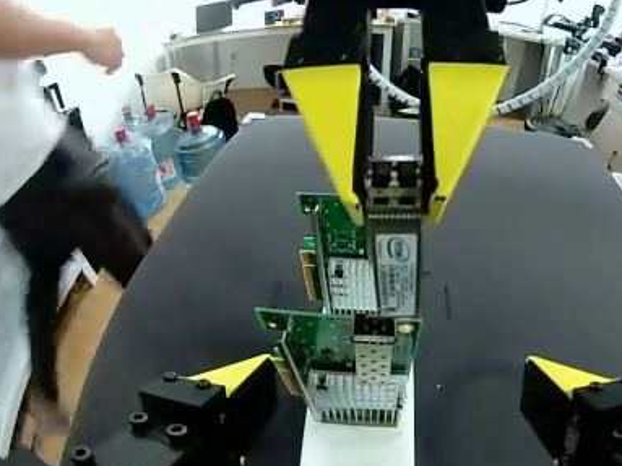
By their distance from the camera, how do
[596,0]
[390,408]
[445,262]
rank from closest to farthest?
[390,408], [445,262], [596,0]

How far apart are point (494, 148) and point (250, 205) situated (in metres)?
0.399

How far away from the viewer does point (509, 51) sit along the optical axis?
2.034 m

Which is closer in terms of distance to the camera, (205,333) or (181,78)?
(205,333)

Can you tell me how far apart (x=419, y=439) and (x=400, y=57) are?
8.324 feet

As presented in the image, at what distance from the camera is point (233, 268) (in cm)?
36.0

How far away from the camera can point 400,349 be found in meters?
0.136

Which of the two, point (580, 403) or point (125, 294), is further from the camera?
point (125, 294)

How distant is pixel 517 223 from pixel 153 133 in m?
1.852

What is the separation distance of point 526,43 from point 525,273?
2.638 metres

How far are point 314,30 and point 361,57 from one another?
0.083ft

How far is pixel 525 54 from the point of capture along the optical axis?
201.9 cm

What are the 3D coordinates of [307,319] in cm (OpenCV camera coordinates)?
(-0.2, 3.4, 13.2)

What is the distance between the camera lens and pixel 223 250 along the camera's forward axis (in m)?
0.382

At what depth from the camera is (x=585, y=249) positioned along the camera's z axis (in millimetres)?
311

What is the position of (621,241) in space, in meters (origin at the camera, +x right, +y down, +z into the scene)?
(0.399, 0.010, 0.310)

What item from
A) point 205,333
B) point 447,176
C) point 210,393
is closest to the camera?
point 210,393

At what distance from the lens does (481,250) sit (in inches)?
13.19

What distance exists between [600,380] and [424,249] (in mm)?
294

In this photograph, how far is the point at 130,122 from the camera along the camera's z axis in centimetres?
182.8

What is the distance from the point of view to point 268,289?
333 mm

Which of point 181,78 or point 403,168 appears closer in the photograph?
point 403,168

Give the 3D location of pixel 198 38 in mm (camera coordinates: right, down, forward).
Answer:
(-908, -1388, 2131)
